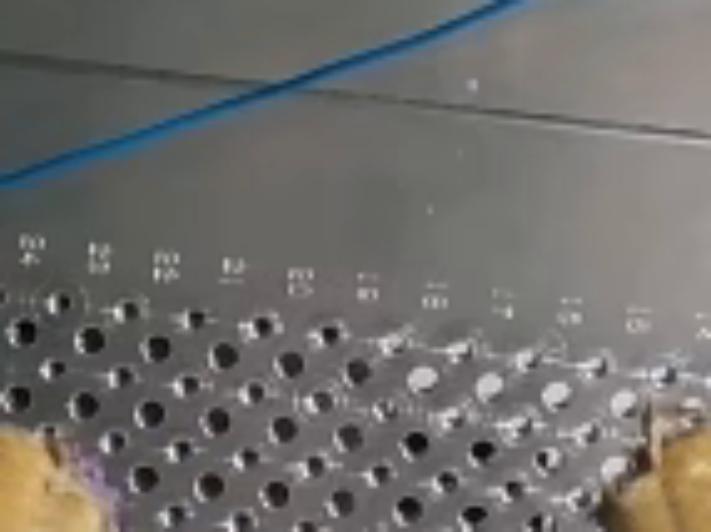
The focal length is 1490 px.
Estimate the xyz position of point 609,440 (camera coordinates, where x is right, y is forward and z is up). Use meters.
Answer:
(0.075, 0.442, -0.051)

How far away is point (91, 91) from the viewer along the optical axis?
43.3cm

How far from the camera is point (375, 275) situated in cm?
43.8

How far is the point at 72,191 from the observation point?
437 millimetres

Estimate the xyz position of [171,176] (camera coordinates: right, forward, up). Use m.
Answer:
(-0.054, 0.436, 0.026)

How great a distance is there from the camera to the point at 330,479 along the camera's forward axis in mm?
445

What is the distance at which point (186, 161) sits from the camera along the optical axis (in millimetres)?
435

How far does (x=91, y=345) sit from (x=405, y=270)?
0.315ft

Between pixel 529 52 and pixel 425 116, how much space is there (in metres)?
0.04

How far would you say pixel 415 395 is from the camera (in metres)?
0.44

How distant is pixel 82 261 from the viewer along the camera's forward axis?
0.44 m

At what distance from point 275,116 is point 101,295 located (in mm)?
74

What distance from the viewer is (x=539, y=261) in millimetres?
436

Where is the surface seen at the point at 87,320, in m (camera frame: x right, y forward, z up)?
(-0.079, 0.441, -0.016)

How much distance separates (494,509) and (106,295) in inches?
5.17

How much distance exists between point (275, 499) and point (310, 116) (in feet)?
0.38

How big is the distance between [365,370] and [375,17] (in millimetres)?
104

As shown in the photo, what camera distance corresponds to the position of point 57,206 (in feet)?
1.44
